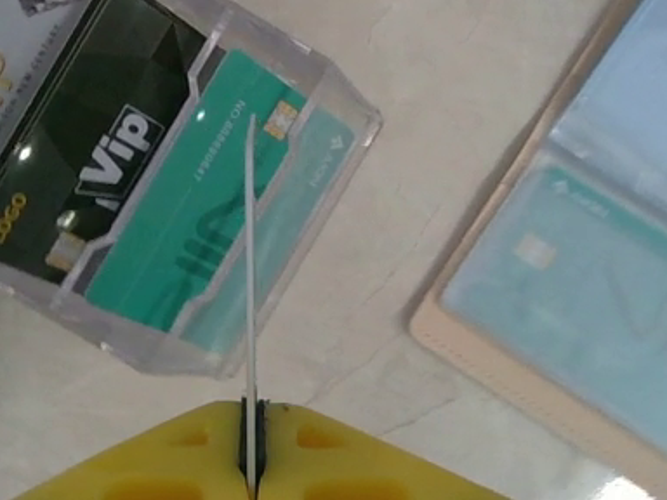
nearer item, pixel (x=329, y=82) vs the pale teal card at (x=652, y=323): Pixel (x=329, y=82)
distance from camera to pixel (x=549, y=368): 23.0 centimetres
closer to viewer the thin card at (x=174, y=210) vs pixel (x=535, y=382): The thin card at (x=174, y=210)
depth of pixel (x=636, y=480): 23.4 centimetres
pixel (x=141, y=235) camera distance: 19.2 centimetres
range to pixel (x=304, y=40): 23.3 centimetres
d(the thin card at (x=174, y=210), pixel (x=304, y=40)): 8.1 centimetres
